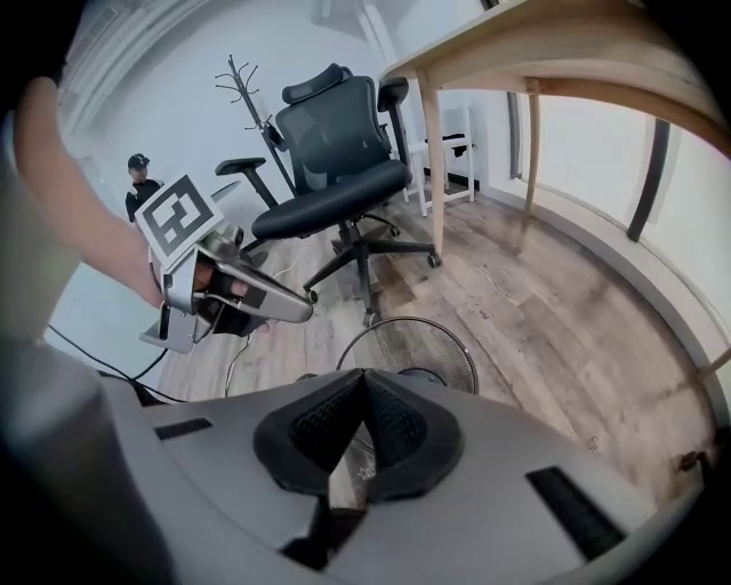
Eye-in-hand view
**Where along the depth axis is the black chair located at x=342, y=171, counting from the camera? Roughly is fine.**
~72 cm.

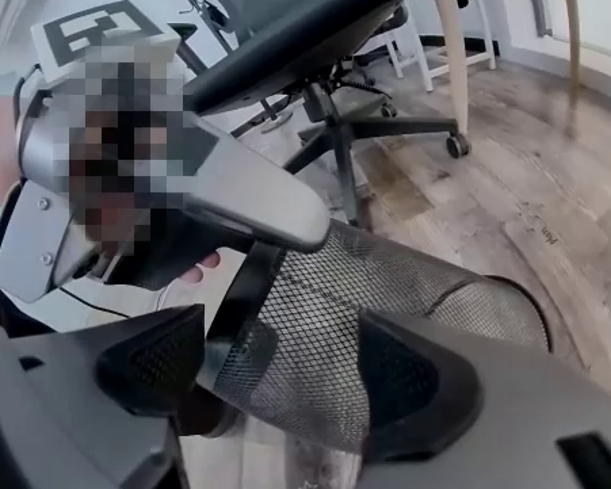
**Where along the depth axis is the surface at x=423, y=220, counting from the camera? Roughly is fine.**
~44 cm.

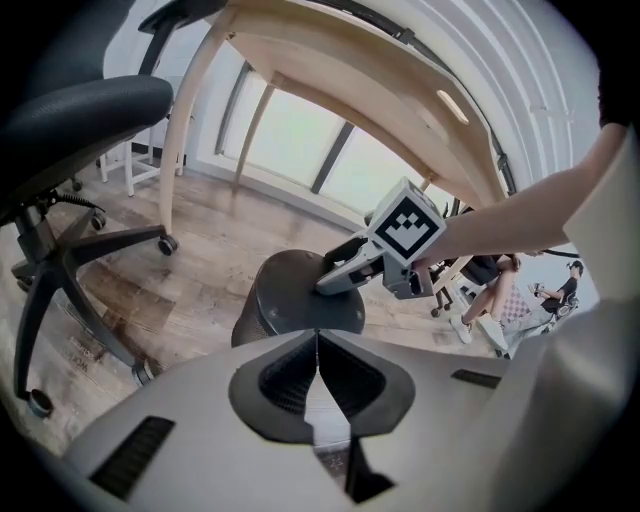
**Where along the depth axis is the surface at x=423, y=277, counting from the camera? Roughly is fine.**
~20 cm.

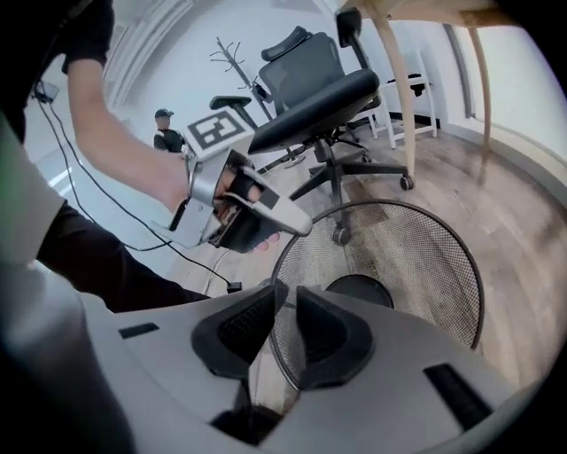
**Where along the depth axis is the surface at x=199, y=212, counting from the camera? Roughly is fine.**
~12 cm.

